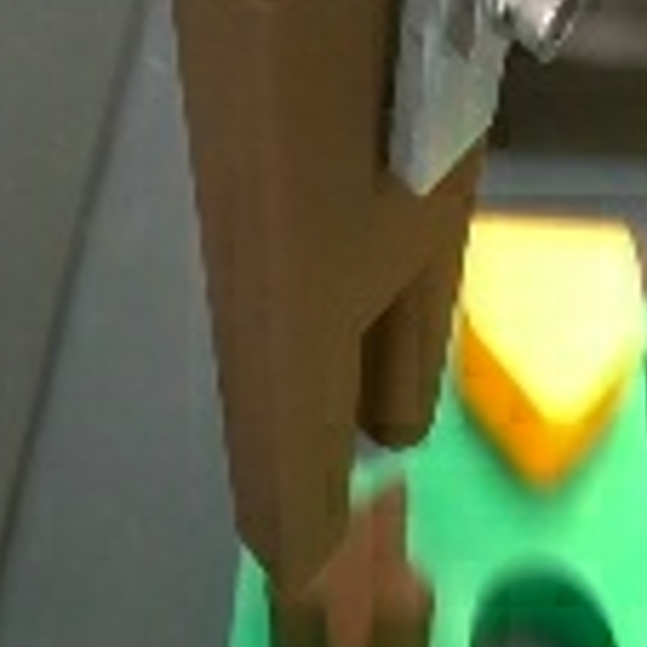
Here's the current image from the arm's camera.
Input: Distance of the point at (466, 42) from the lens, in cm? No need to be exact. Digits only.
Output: 14
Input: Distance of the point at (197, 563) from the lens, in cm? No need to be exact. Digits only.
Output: 39
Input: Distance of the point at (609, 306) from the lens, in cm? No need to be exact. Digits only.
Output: 32
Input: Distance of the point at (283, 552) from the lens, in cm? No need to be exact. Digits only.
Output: 22
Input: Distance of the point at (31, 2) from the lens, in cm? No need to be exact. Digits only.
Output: 48
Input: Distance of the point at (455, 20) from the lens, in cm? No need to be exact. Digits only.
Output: 13
